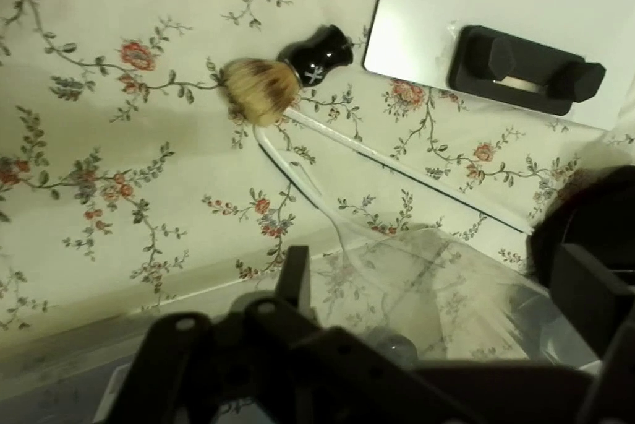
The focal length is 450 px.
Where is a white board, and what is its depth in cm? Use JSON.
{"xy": [420, 34], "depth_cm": 42.4}
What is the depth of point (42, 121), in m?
0.361
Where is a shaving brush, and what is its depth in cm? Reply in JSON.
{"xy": [263, 90], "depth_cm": 36.3}
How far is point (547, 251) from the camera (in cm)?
52.1
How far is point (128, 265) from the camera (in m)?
0.415
